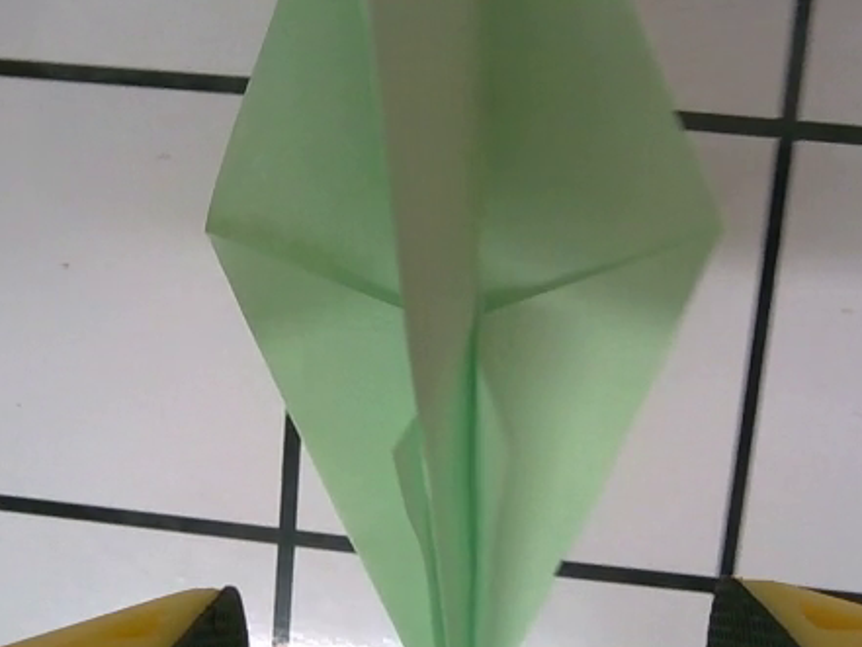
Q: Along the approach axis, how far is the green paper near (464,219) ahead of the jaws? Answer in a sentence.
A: It's 85 mm.
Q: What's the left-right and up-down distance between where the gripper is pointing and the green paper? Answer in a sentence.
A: The move is 2 mm to the left and 24 mm up.
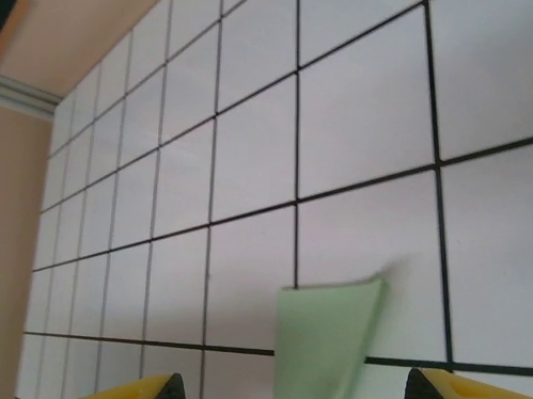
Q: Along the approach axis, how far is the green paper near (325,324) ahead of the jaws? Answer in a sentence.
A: It's 136 mm.
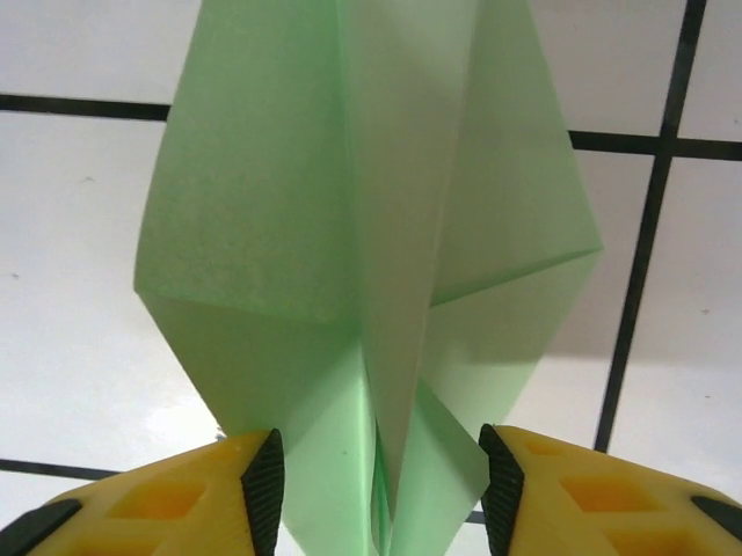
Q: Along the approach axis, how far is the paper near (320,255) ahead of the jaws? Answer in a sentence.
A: It's 30 mm.
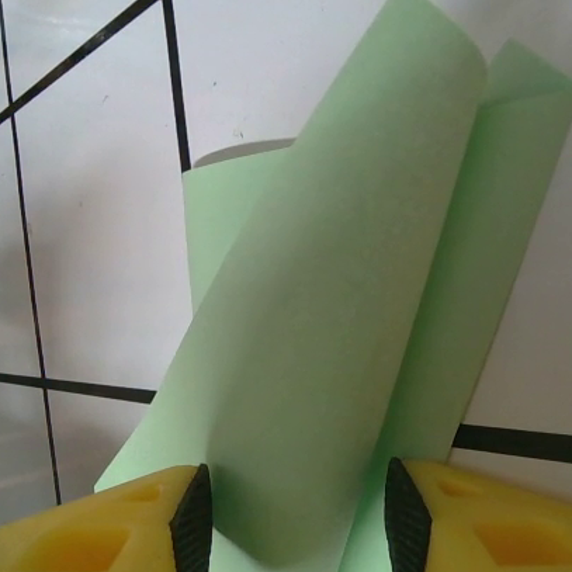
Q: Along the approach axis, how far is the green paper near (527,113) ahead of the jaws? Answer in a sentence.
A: It's 11 mm.
